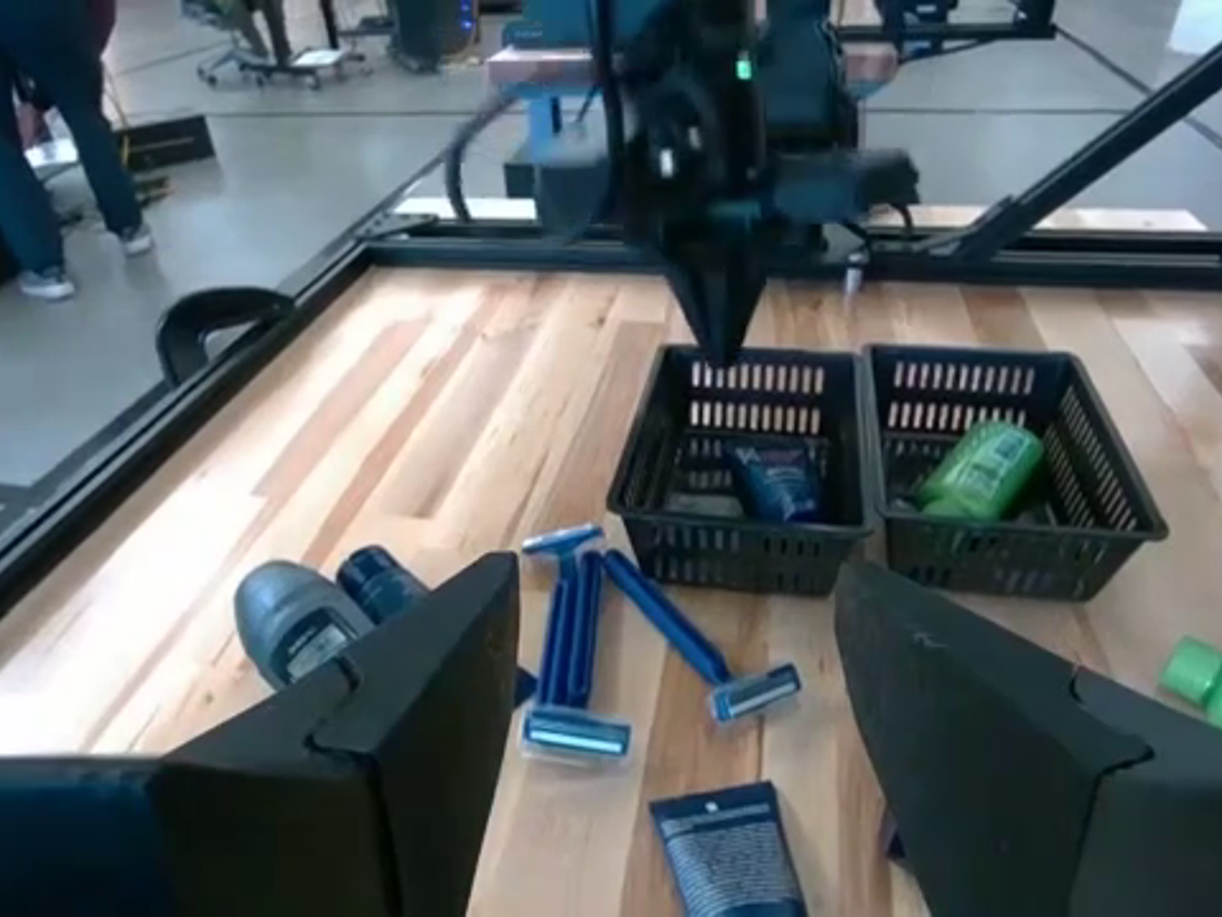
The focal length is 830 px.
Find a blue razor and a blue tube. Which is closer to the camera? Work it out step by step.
Blue razor: at (742, 696), depth ≈ 31.6 cm
Blue tube: at (719, 829), depth ≈ 27.7 cm
Compare the depths: 27.7 < 31.6
Closer to the camera: blue tube
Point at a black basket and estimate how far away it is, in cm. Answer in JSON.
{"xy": [793, 396], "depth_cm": 46.2}
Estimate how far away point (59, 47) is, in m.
2.511
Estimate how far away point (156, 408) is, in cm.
51.7
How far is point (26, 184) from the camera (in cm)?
269.4
